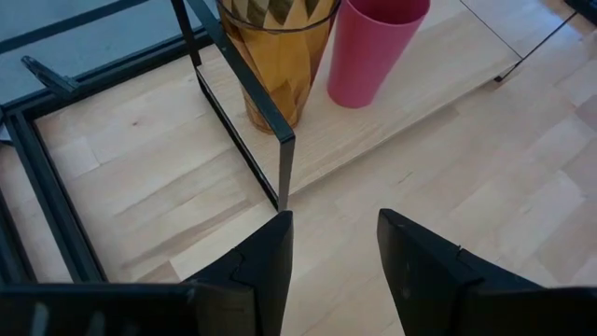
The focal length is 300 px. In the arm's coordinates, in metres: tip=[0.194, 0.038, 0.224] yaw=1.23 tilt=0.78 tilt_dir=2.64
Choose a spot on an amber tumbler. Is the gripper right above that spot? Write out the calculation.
Amber tumbler: at (276, 29)
Going straight down, the gripper lands at: (275, 278)
Gap right in the image ~ -0.021 m
Gap up in the image ~ 0.131 m
Image right, in the arm's axes = (cos(yaw), sin(yaw)) = (cos(1.23), sin(1.23)) = (0.334, 0.942)
Image up, in the arm's axes = (-sin(yaw), cos(yaw)) = (-0.942, 0.334)
Move = gap right * image right + gap up * image up = -0.021 * (0.334, 0.942) + 0.131 * (-0.942, 0.334) = (-0.130, 0.024) m
New position = tip + move = (0.194, 0.038) + (-0.130, 0.024) = (0.064, 0.062) m
Distance to move = sqrt((-0.130)**2 + 0.024**2) = 0.132 m
Lined up (within 0.02 m)? 0.132 >= 0.02, so no
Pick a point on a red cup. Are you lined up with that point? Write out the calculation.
Red cup: at (378, 23)
Going straight down, the gripper lands at: (275, 278)
Gap right in the image ~ 0.062 m
Gap up in the image ~ 0.183 m
Image right, in the arm's axes = (cos(yaw), sin(yaw)) = (cos(1.23), sin(1.23)) = (0.334, 0.942)
Image up, in the arm's axes = (-sin(yaw), cos(yaw)) = (-0.942, 0.334)
Move = gap right * image right + gap up * image up = 0.062 * (0.334, 0.942) + 0.183 * (-0.942, 0.334) = (-0.152, 0.120) m
New position = tip + move = (0.194, 0.038) + (-0.152, 0.120) = (0.042, 0.158) m
Distance to move = sqrt((-0.152)**2 + 0.120**2) = 0.194 m
Lined up (within 0.02 m)? 0.194 >= 0.02, so no
